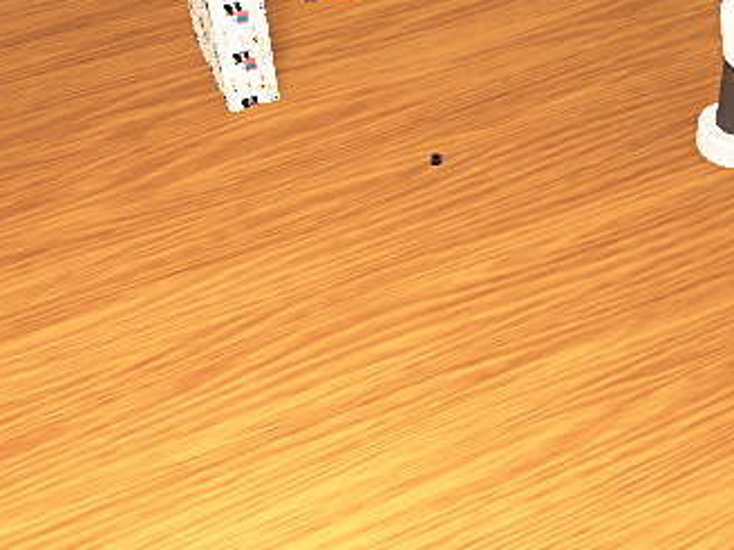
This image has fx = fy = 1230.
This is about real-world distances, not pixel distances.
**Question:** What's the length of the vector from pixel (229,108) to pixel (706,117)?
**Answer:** 55 cm.

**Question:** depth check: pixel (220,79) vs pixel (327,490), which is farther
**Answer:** Pixel (220,79).

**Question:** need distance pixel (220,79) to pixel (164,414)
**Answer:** 46 cm.

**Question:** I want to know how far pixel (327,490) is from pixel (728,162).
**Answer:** 57 cm.

